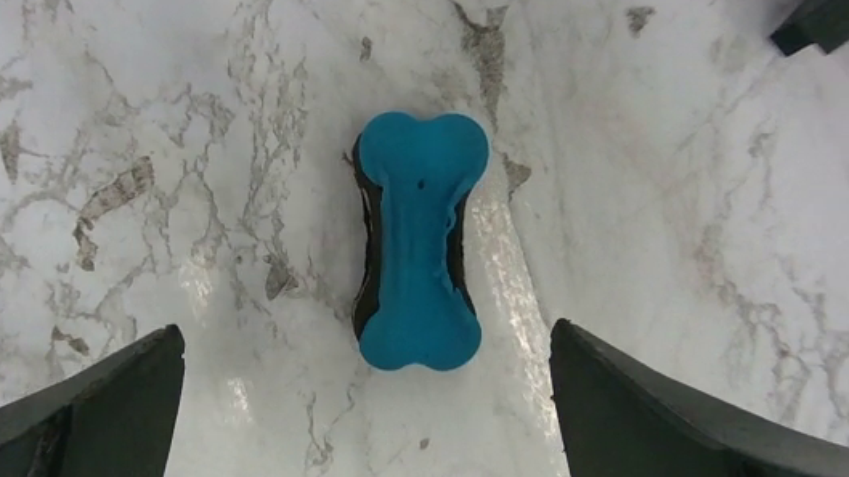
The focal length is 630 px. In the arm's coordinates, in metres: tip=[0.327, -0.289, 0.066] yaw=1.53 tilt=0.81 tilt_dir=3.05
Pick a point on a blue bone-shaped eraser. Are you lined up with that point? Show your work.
Blue bone-shaped eraser: at (416, 243)
Where the gripper would land if it went straight down: (362, 324)
Gap right in the image ≈ 0.015 m
Gap up in the image ≈ 0.023 m
Image right, in the arm's axes = (cos(yaw), sin(yaw)) = (cos(1.53), sin(1.53)) = (0.041, 0.999)
Image up, in the arm's axes = (-sin(yaw), cos(yaw)) = (-0.999, 0.041)
Move = gap right * image right + gap up * image up = 0.015 * (0.041, 0.999) + 0.023 * (-0.999, 0.041) = (-0.022, 0.016) m
Target = tip + move = (0.327, -0.289) + (-0.022, 0.016) = (0.305, -0.273) m
Distance to move = sqrt((-0.022)^2 + 0.016^2) = 0.027 m
Lined up (within 0.02 m)? 0.027 >= 0.02, so no
